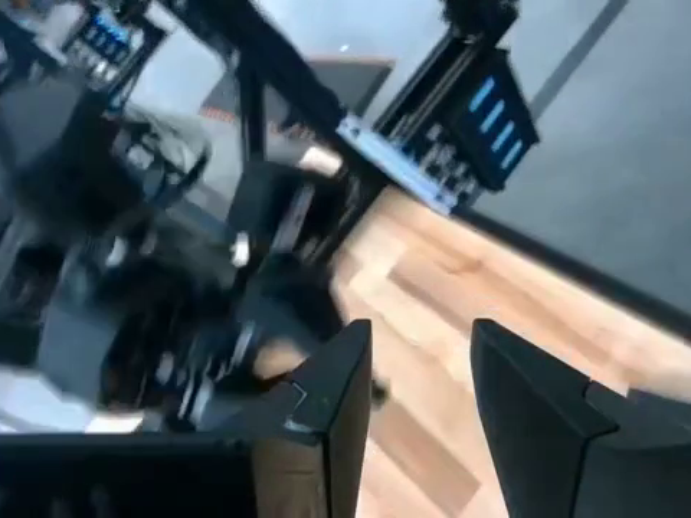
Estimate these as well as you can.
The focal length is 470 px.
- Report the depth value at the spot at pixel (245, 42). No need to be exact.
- around 0.44 metres
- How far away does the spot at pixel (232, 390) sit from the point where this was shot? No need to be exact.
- around 0.25 metres
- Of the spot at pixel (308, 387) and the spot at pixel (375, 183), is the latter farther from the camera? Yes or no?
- yes
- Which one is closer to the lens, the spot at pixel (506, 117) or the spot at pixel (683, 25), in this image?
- the spot at pixel (506, 117)
